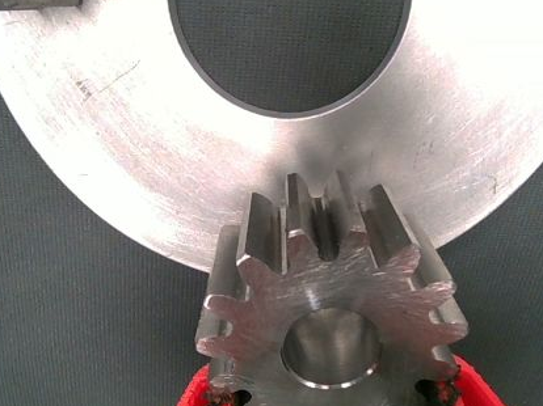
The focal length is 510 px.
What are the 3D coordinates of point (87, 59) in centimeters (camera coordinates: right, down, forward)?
(-4.0, -3.1, 11.1)

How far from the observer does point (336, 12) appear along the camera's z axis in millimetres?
111

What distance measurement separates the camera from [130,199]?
123 mm

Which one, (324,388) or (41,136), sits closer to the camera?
(324,388)

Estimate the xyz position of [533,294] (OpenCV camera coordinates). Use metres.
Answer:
(0.072, 0.025, 0.136)

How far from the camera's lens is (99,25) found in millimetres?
109

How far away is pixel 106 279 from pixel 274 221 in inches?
2.90

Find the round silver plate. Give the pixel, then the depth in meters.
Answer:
(514, 117), 0.111 meters

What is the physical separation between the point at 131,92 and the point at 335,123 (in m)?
0.05

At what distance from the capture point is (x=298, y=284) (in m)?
0.07

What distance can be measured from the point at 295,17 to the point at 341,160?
0.03 m

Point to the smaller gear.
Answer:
(329, 314)

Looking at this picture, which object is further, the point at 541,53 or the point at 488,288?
the point at 488,288

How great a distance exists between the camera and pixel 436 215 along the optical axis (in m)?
0.12

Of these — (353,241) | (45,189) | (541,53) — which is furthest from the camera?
(45,189)

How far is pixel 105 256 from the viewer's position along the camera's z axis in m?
0.14

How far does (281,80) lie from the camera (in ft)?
0.38

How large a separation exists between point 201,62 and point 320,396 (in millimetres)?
77

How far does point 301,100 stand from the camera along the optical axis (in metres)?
0.12
